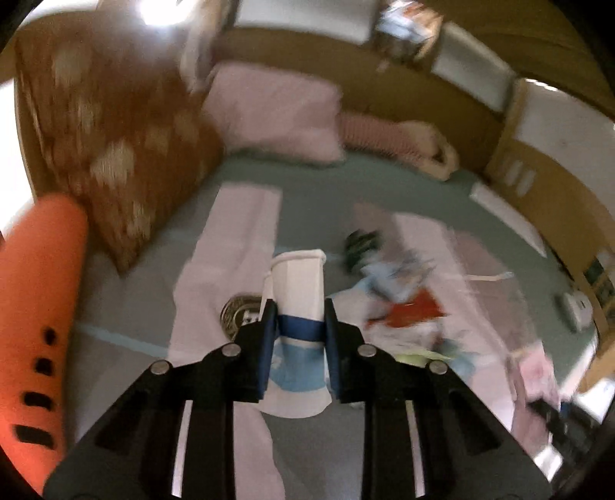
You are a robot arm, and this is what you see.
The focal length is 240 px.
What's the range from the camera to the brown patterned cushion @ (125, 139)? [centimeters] 25.7 cm
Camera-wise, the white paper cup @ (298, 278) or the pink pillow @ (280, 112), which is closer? the white paper cup
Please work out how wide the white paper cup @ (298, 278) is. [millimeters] 24 mm
